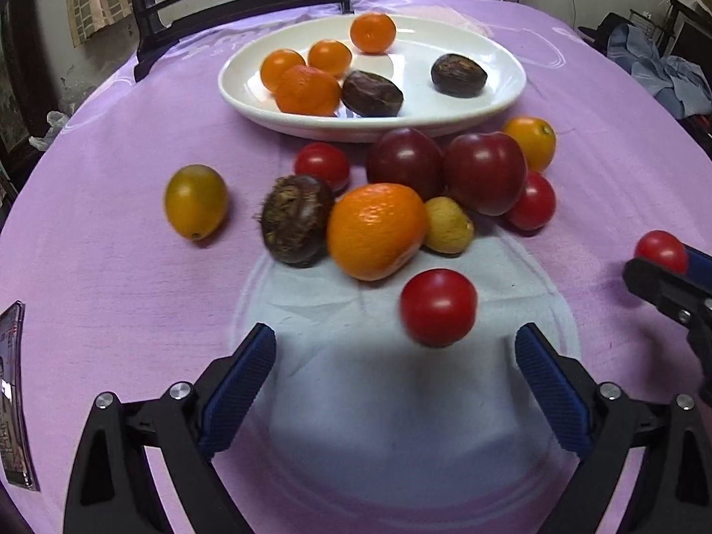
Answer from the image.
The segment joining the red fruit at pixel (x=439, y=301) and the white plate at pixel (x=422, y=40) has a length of 30.1 cm.
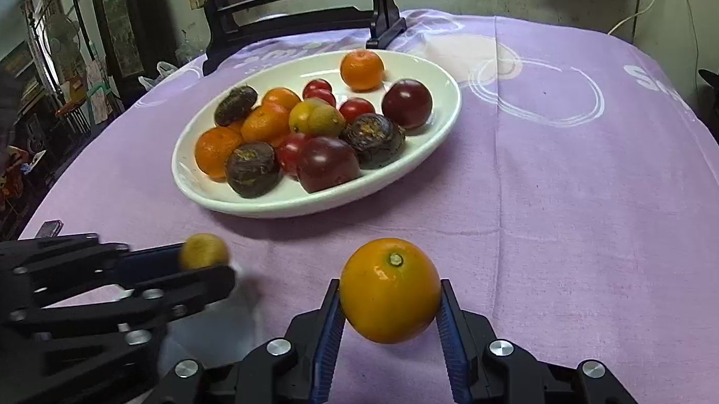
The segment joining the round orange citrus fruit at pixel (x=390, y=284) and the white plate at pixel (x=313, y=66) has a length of 32.1 cm.
